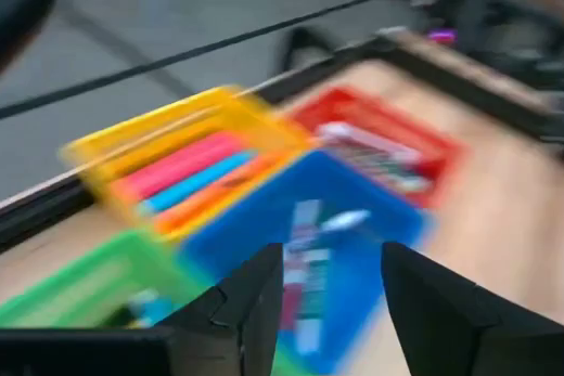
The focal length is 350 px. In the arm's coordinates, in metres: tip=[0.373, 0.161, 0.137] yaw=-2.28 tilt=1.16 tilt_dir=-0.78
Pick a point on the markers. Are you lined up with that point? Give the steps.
Markers: pixel (186, 171)
Where the gripper would land if lowered straight down: (292, 372)
Gap right in the image ~ -0.092 m
Gap up in the image ~ 0.162 m
Image right, in the arm's axes = (cos(yaw), sin(yaw)) = (cos(-2.28), sin(-2.28)) = (-0.651, -0.759)
Image up, in the arm's axes = (-sin(yaw), cos(yaw)) = (0.759, -0.651)
Move = gap right * image right + gap up * image up = -0.092 * (-0.651, -0.759) + 0.162 * (0.759, -0.651) = (0.183, -0.036) m
Goal = tip + move = (0.373, 0.161) + (0.183, -0.036) = (0.556, 0.125) m
Distance to move = sqrt(0.183**2 + (-0.036)**2) = 0.187 m
Lined up (within 0.02 m)? 0.187 >= 0.02, so no
